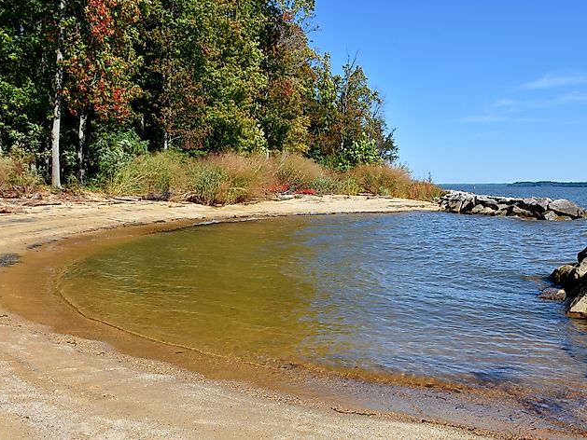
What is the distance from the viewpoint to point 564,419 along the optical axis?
138 inches

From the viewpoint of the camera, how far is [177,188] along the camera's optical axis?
19.7 meters

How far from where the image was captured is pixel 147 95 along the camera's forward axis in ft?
78.1

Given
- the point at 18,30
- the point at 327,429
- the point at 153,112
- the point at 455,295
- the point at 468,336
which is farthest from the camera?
the point at 153,112

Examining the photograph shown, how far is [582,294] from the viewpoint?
666 centimetres

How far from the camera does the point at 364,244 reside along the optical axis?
13.0 meters

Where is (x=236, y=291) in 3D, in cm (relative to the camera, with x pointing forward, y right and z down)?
(735, -77, 98)

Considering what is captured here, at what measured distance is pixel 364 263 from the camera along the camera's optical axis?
1030cm

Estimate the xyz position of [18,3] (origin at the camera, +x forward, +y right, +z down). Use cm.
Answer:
(1935, -958, -758)

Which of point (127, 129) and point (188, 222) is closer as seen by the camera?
point (188, 222)

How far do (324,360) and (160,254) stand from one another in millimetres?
6300

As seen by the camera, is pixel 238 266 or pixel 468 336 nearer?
pixel 468 336

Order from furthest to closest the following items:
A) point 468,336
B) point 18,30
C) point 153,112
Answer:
point 153,112 > point 18,30 > point 468,336

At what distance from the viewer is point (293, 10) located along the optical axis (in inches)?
1297

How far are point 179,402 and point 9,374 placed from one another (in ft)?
4.07

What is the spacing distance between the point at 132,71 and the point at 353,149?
1624cm

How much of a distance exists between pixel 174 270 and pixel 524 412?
6.26 meters

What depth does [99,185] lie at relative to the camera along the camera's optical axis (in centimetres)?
2000

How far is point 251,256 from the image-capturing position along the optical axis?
34.1 ft

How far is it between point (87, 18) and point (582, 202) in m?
47.2

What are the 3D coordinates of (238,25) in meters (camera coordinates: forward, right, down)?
(26.28, -2.67, -9.51)

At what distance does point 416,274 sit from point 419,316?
2.92 m

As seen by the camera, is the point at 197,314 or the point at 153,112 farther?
the point at 153,112
